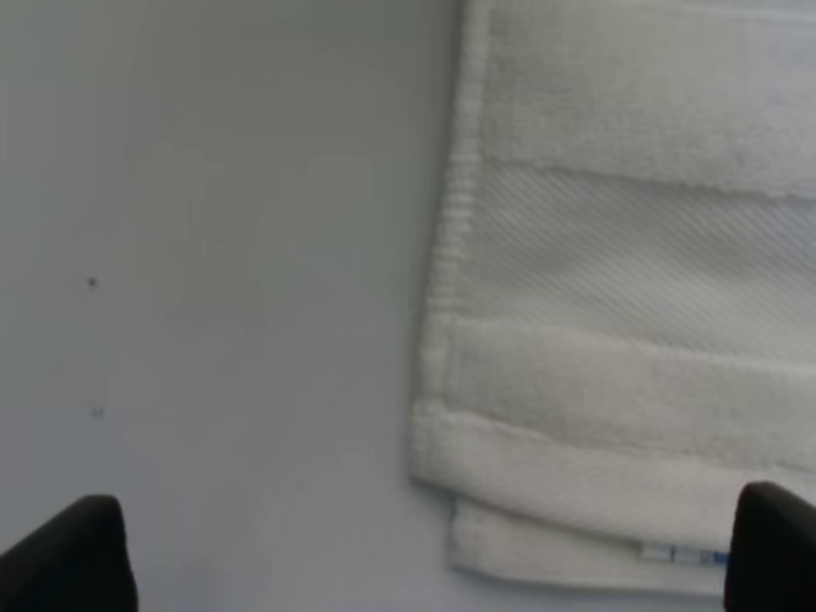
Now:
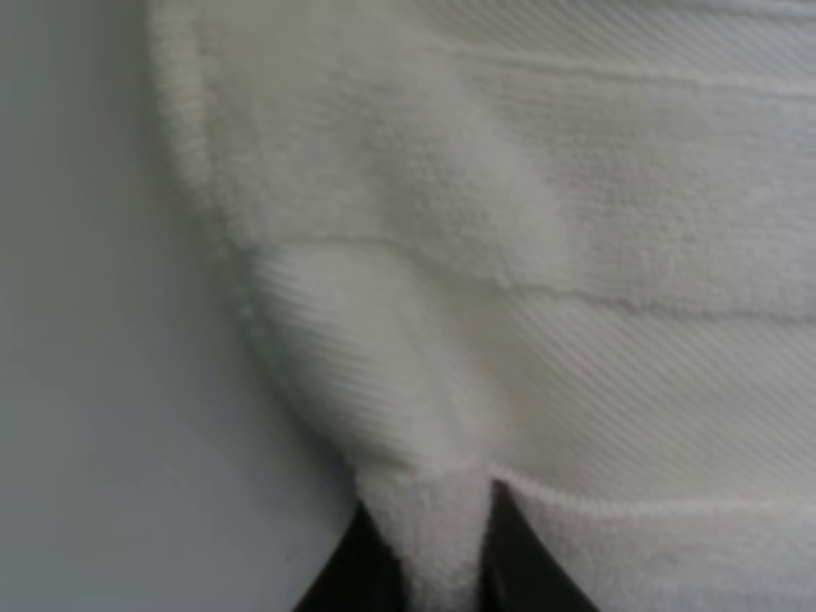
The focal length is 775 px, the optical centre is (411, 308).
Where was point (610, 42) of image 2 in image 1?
out of view
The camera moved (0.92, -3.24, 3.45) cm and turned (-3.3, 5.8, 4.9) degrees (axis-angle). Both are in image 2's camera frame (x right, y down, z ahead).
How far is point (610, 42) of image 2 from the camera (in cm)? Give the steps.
Same point in image 1: out of view, so can't triangulate
Estimated depth ~ 8.8 cm
